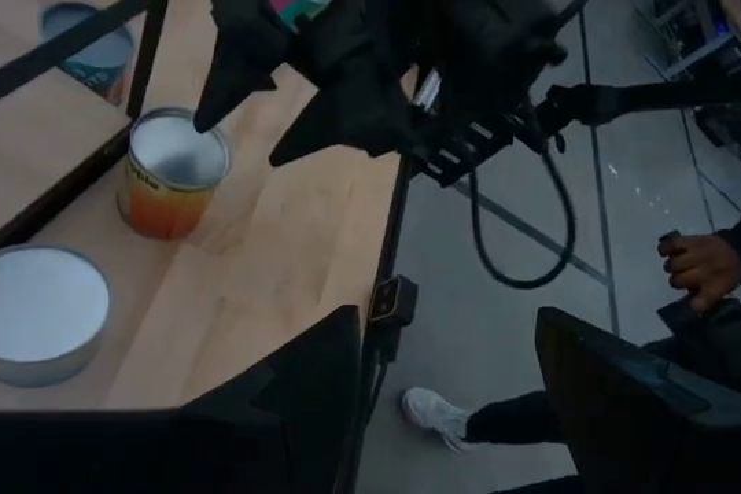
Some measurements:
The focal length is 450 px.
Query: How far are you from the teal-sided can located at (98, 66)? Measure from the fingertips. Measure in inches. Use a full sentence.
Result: The teal-sided can located at (98, 66) sits 15.7 in from the gripper's fingertips.
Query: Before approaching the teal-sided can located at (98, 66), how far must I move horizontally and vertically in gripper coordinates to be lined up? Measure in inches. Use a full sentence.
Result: The alignment correction needed for the teal-sided can located at (98, 66) in gripper coordinates is 10.5 in to the left and 2.9 in up.
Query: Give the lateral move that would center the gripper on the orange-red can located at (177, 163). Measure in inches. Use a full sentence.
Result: Seen from the wrist camera, the orange-red can located at (177, 163) is offset from the fingertips by 7.2 in to the left.
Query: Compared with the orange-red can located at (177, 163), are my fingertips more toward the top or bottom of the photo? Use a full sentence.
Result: The fingertips are closer to the bottom edge than the orange-red can located at (177, 163).
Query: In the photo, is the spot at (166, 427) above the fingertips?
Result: No.
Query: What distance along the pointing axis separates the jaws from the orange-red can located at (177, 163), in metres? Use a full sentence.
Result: Moving straight along its axis, the tool tip reaches the level of the orange-red can located at (177, 163) after 0.226 m.
